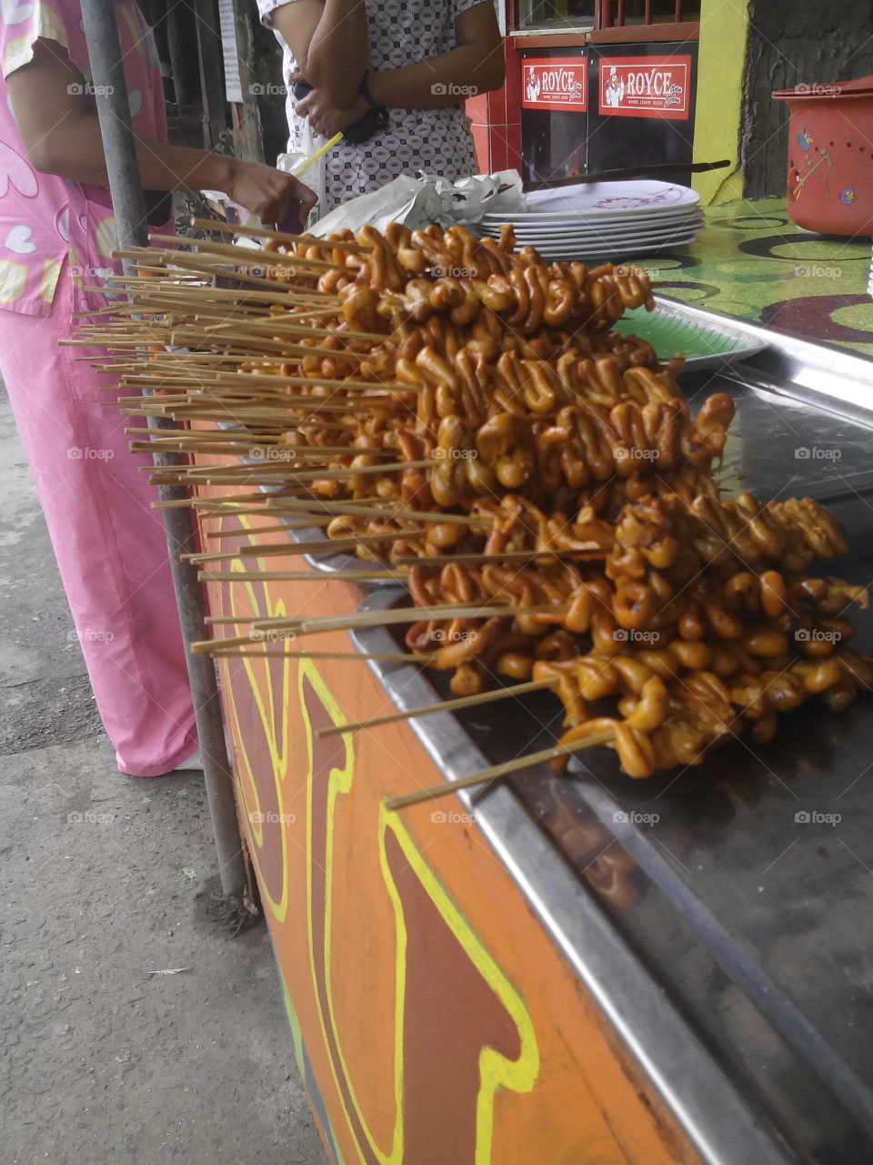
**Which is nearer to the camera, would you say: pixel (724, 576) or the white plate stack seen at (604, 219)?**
Pixel (724, 576) is closest.

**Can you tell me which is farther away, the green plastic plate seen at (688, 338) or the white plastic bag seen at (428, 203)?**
It's the white plastic bag.

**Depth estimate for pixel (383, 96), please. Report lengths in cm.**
163.0 centimetres from the camera.

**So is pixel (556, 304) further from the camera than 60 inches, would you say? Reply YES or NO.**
NO

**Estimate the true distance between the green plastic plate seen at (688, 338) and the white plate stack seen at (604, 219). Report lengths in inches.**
Estimated: 9.3 inches.

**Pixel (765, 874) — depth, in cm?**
I'd say 70.1 centimetres.

